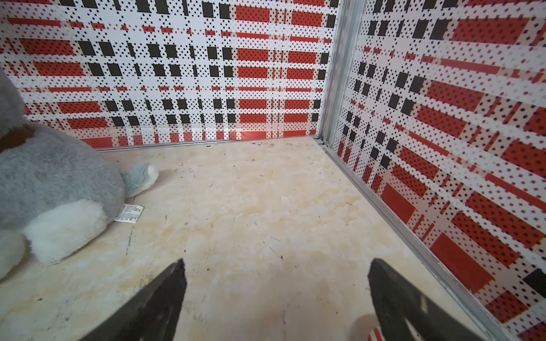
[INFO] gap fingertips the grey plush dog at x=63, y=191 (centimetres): 26.2
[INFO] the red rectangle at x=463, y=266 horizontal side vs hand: right
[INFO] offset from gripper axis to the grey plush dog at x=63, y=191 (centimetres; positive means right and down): [-23.5, 2.8]
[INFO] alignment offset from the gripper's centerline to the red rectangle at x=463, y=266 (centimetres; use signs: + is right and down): [25.1, 13.4]
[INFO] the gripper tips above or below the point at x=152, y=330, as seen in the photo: above
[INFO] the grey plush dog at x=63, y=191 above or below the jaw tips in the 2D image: above
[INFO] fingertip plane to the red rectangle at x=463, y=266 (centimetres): 11.2
